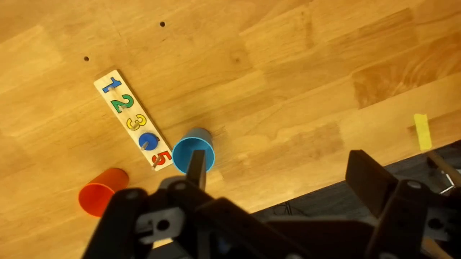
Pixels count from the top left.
I'm about to grab the low wooden number board at (124, 104). How wide is it (inches)?
=> 2 inches
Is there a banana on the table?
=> No, there is no banana on the table.
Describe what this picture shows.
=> A dark robot gripper is above a wooden table holding a blue cup, an orange cup and a wooden board with colourful numbers on it.
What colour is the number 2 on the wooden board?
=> Green
